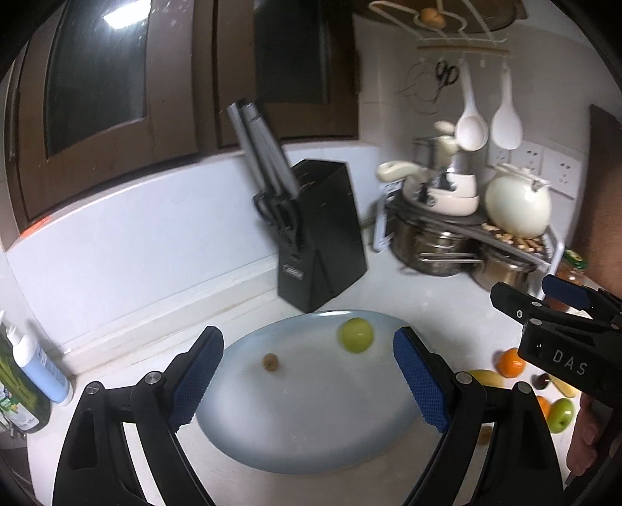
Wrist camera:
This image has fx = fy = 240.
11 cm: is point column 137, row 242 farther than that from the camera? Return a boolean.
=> true
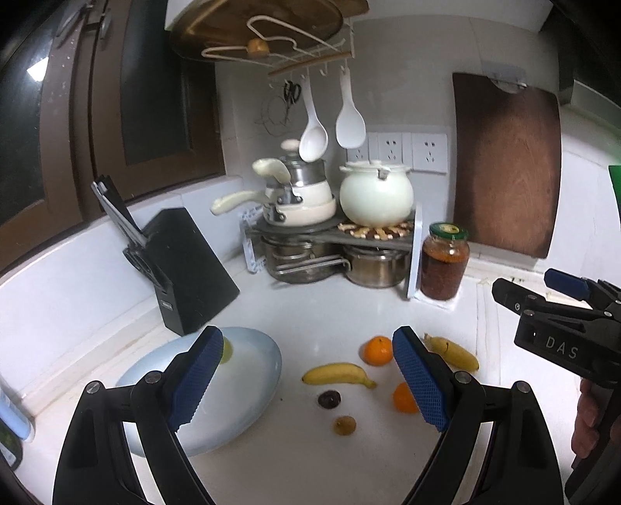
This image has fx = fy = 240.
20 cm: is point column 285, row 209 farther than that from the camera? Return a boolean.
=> true
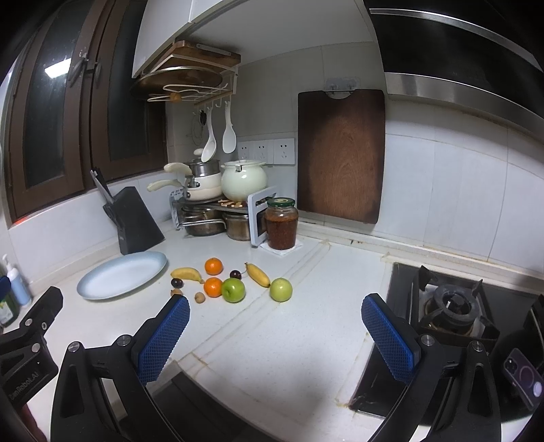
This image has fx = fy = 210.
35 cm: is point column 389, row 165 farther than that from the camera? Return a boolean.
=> true
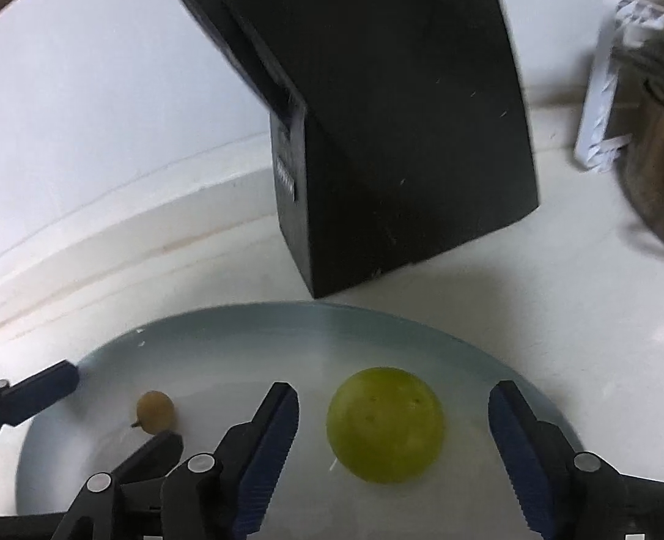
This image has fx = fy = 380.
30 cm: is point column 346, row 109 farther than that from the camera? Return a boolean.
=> false
